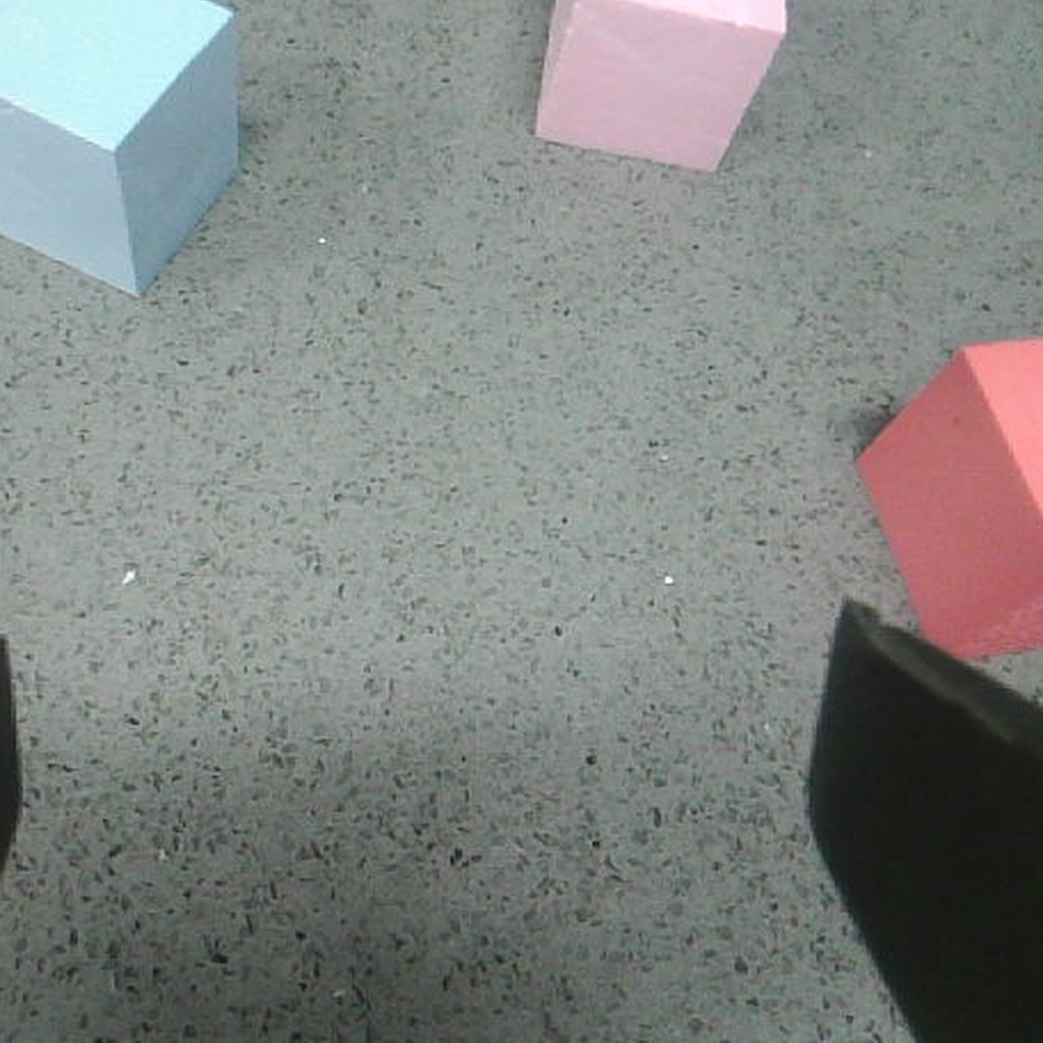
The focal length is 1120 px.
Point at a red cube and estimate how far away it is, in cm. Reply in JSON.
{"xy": [1032, 497], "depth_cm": 26.0}
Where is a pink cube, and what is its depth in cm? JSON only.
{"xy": [664, 49], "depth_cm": 33.9}
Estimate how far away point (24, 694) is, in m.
0.268
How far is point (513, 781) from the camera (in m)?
0.271
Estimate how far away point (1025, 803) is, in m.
0.073
